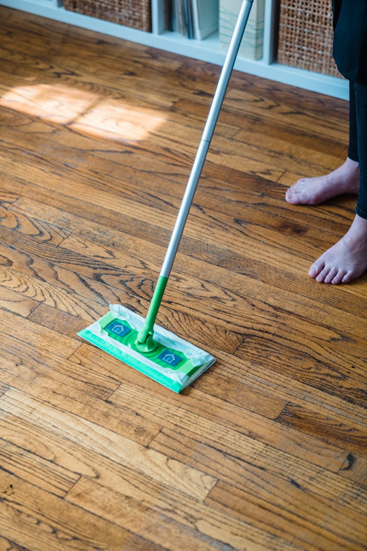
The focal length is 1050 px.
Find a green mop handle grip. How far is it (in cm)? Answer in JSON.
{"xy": [153, 310], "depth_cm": 215.2}
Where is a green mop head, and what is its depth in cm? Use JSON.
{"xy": [153, 362], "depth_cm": 216.1}
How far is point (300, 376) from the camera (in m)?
2.179
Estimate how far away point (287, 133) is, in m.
2.893
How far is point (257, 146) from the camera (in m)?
2.838
